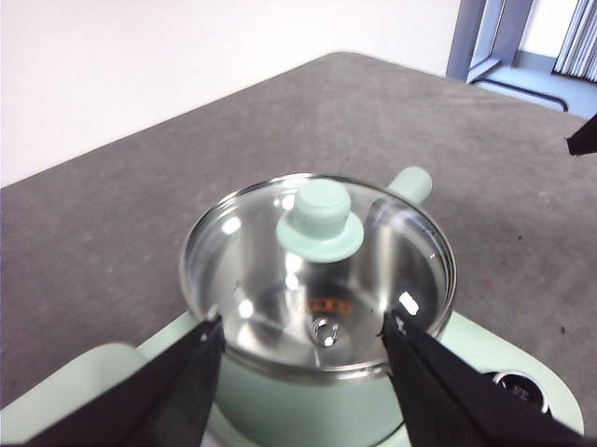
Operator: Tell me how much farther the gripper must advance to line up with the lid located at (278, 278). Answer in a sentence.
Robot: The axial distance from the jaws to the lid located at (278, 278) is 5.8 inches.
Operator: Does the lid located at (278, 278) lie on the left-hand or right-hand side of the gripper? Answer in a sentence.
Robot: Aligning the TCP with the lid located at (278, 278) requires a shift to the left.
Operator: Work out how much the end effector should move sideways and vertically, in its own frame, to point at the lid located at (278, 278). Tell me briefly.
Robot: The gripper should go 0.8 inches left and 2.5 inches down.
